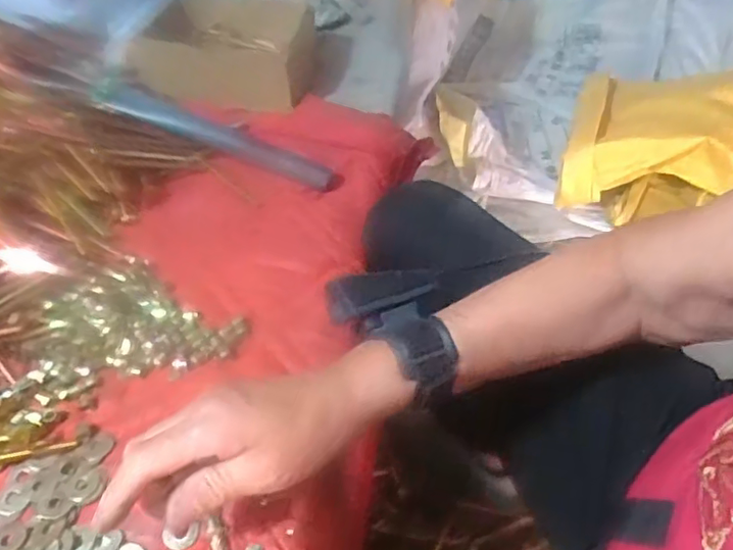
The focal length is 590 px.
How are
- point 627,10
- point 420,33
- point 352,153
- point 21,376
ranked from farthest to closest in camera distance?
point 627,10, point 420,33, point 352,153, point 21,376

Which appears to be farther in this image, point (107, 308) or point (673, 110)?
point (673, 110)

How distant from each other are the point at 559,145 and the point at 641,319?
3.447ft

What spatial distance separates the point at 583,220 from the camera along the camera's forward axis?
1198 millimetres

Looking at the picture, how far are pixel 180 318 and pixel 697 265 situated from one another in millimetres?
377

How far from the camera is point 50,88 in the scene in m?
0.567

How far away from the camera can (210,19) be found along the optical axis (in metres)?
0.773

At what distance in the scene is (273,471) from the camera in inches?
11.97

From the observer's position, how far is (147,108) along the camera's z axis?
0.579 metres

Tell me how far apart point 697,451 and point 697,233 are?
15.3 centimetres

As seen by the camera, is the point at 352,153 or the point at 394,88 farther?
the point at 394,88

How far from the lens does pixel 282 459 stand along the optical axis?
306 millimetres

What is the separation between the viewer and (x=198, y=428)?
303mm

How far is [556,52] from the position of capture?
1486 millimetres

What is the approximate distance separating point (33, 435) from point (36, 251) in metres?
0.178

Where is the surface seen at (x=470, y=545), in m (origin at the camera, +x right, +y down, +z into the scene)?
(0.125, 0.326, 0.701)

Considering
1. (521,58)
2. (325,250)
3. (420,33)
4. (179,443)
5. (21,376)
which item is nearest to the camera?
(179,443)

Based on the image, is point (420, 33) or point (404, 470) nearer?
point (404, 470)

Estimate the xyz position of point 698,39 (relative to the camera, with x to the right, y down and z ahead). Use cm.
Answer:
(80.1, -56.7, 142.7)

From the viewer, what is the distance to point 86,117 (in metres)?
0.573

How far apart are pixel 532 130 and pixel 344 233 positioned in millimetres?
914

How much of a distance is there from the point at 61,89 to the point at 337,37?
1.291 ft

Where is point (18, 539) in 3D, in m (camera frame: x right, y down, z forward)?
(-0.220, 0.168, 0.379)
